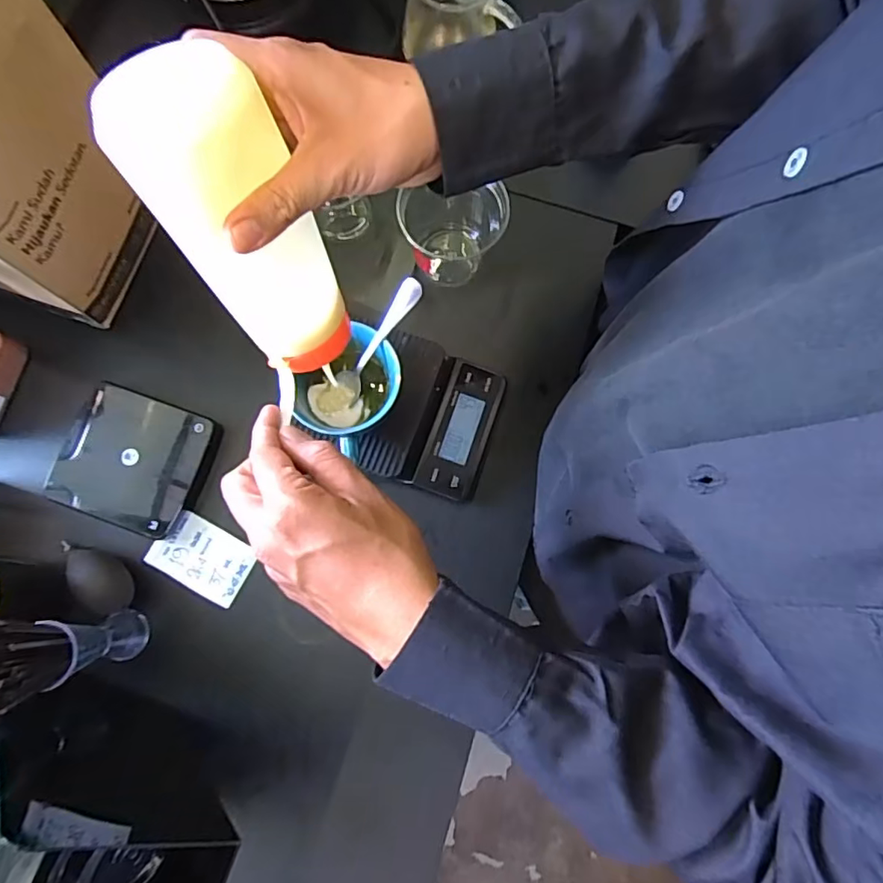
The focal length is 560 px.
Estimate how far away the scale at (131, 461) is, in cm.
50.8
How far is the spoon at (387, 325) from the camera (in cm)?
45.4
